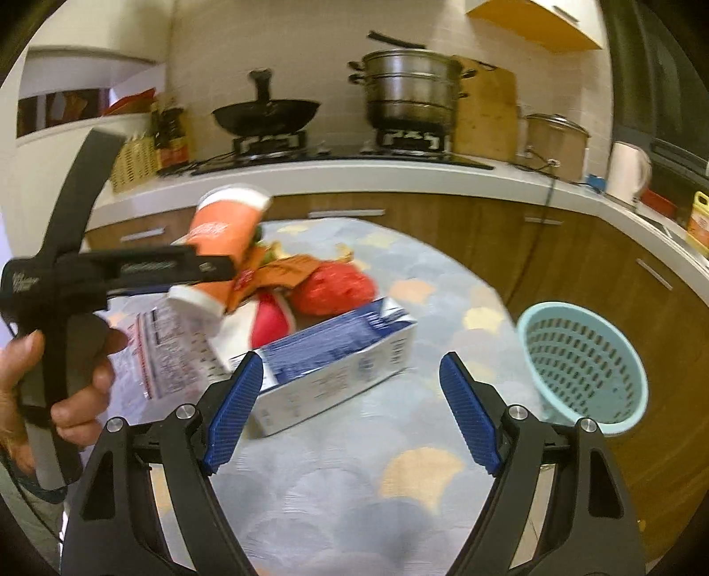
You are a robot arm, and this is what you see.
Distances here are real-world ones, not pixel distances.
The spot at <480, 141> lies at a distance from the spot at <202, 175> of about 1006 millimetres.
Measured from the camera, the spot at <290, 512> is 128 millimetres away.
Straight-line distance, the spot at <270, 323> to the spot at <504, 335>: 235 millimetres.
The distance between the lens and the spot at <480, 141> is 907 millimetres.
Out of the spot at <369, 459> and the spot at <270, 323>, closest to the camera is the spot at <369, 459>.
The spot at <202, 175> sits 486 millimetres from the camera.
